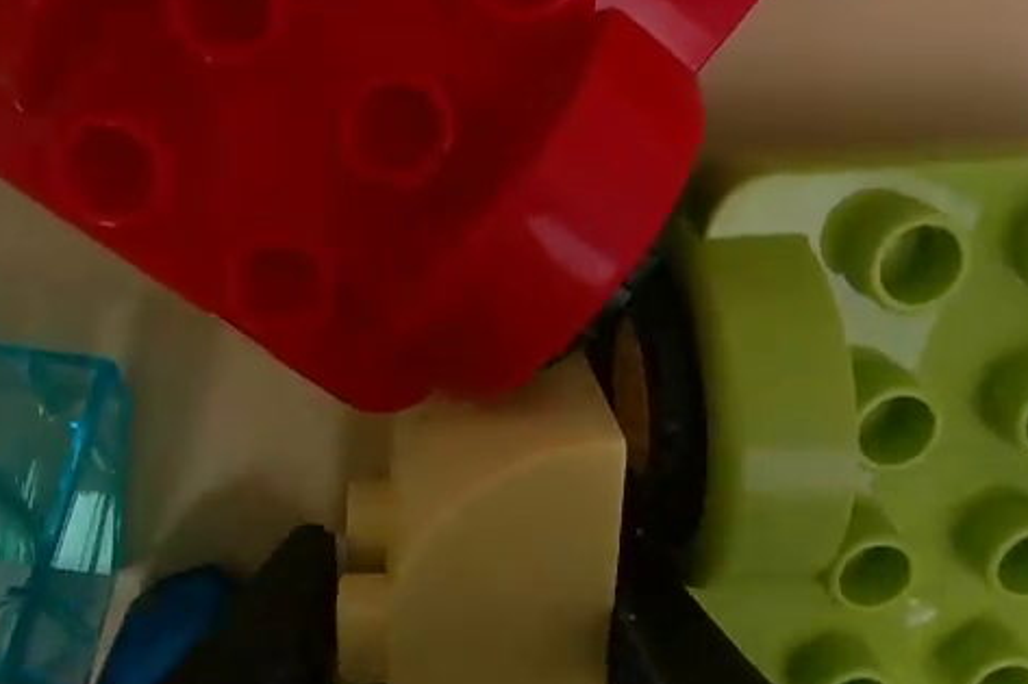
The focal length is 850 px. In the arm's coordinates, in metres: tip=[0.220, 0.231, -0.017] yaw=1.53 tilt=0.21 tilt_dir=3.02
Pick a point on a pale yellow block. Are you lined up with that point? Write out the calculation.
Pale yellow block: pixel (505, 576)
Where the gripper would land: (451, 563)
Offset right in the image: about 0.004 m
Offset up in the image: about 0.013 m
Image right, in the arm's axes = (cos(yaw), sin(yaw)) = (cos(1.53), sin(1.53)) = (0.041, 0.999)
Image up, in the arm's axes = (-sin(yaw), cos(yaw)) = (-0.999, 0.041)
Move = offset right * image right + offset up * image up = 0.004 * (0.041, 0.999) + 0.013 * (-0.999, 0.041) = (-0.013, 0.005) m
Goal = tip + move = (0.220, 0.231) + (-0.013, 0.005) = (0.207, 0.236) m
Distance to move = sqrt((-0.013)^2 + 0.005^2) = 0.014 m
Lined up (within 0.02 m)? 0.014 < 0.02, so yes
